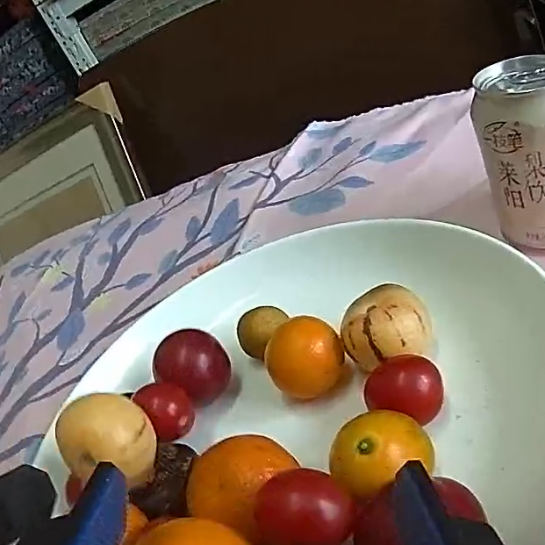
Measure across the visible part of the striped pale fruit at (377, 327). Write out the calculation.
True span ≈ 3.7 cm
Edges: (341, 337), (429, 314)
Apparent span = √((429 - 341)² + (337 - 314)²) = 91 px
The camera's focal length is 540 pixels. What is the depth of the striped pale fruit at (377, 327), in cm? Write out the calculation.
Depth = focal length × true span / apparent span = 540 × 3.7 / 91 = 22.0 cm
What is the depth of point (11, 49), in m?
1.106
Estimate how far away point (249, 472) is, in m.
0.180
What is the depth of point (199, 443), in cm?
25.8
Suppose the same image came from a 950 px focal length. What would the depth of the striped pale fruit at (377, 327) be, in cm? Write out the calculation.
Depth = focal length × true span / apparent span = 950 × 3.7 / 91 = 38.6 cm
